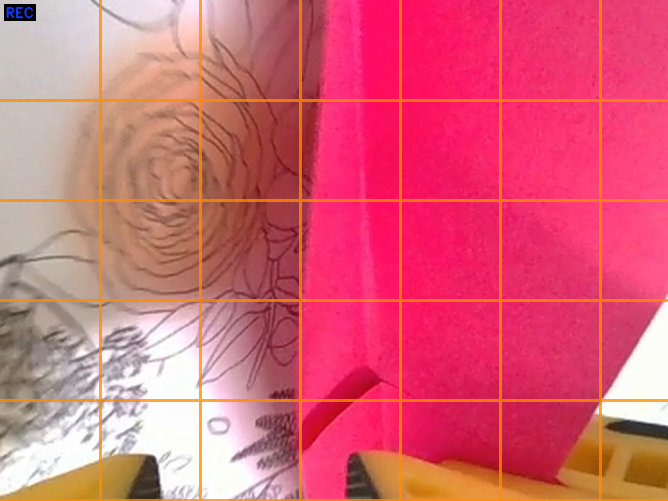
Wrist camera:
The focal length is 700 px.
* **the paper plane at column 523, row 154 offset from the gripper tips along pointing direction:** 3 centimetres.
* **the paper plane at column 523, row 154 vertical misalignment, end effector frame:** Up by 3 centimetres.
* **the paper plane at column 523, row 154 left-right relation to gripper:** Right.
